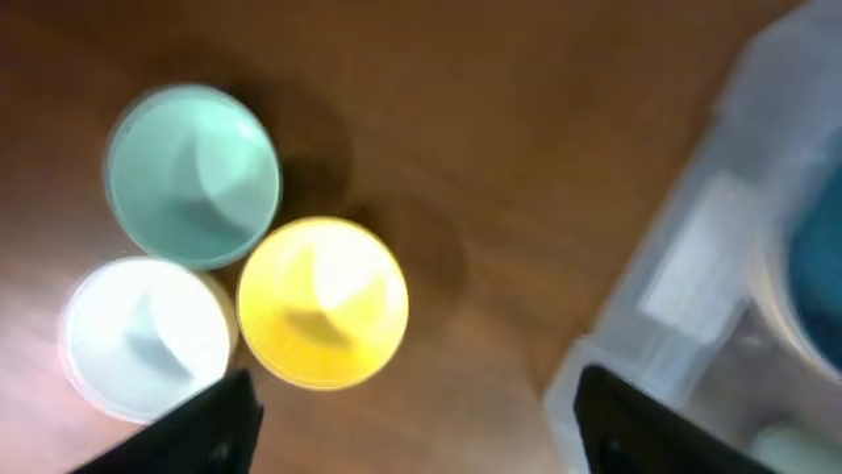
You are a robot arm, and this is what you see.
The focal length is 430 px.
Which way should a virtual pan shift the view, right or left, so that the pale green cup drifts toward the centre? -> left
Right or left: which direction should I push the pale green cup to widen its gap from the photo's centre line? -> left
